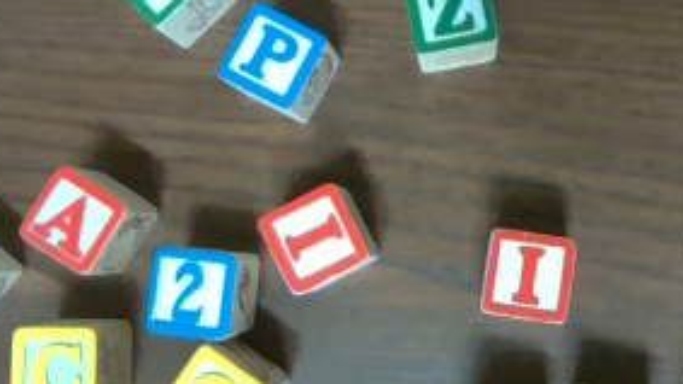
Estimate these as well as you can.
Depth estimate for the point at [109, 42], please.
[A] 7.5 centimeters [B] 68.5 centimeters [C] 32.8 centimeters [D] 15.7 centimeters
[C] 32.8 centimeters
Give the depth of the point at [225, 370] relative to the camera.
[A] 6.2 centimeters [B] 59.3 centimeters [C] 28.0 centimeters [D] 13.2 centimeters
[C] 28.0 centimeters
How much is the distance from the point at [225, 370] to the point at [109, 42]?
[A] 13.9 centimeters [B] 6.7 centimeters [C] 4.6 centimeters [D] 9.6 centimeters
[A] 13.9 centimeters
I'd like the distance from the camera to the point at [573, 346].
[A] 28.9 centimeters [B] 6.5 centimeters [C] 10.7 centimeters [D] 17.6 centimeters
[A] 28.9 centimeters
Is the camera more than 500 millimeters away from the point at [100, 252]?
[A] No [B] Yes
[A] No
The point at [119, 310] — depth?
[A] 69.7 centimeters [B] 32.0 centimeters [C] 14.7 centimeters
[B] 32.0 centimeters
